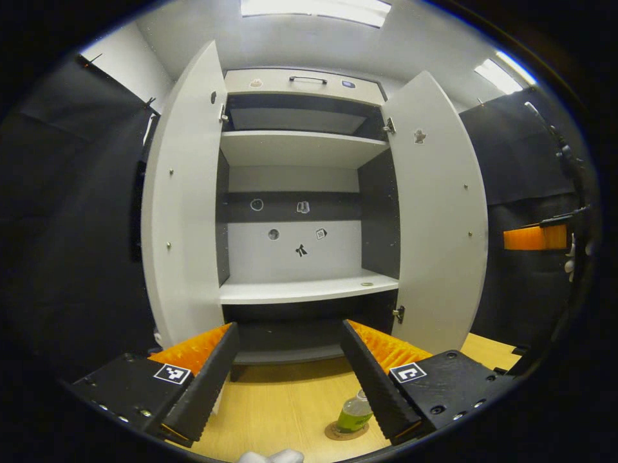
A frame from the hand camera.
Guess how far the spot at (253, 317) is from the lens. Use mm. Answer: Depth: 626 millimetres.
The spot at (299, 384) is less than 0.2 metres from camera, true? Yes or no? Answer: no
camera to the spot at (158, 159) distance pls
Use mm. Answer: The depth is 154 millimetres.
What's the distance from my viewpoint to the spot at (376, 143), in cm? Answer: Depth: 51.0 centimetres.
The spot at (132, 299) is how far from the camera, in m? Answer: Roughly 0.607 metres from the viewpoint.
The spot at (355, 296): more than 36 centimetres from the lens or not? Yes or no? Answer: yes
